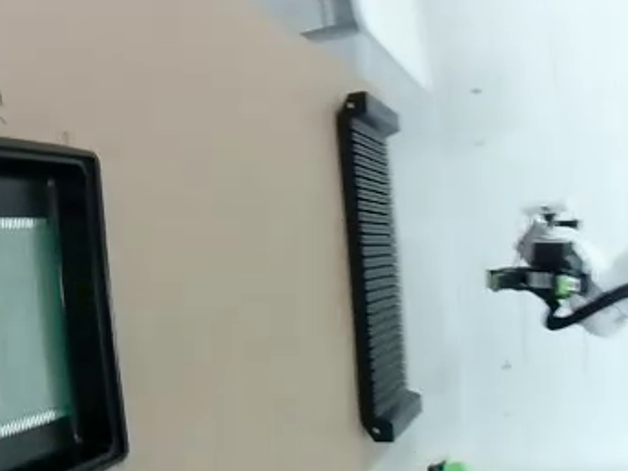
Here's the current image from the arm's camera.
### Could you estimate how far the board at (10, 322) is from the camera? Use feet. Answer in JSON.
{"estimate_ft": 1.1}

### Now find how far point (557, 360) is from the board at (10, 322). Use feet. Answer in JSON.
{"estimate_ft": 6.1}

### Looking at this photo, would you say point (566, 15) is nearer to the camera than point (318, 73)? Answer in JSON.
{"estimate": false}

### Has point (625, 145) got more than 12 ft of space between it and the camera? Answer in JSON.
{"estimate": false}

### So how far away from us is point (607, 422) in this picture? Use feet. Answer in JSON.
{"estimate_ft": 6.0}

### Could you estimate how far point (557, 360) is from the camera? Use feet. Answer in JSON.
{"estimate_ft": 6.3}

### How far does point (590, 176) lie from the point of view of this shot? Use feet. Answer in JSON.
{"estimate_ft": 6.3}

